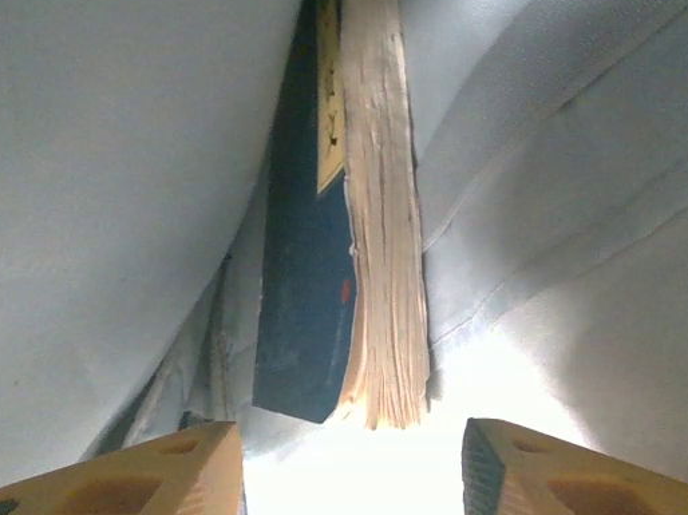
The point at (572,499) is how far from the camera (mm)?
73
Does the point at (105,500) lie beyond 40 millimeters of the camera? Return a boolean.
true
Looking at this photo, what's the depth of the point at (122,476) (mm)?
72
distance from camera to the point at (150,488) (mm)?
72
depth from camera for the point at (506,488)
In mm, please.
72
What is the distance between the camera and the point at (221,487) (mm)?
82
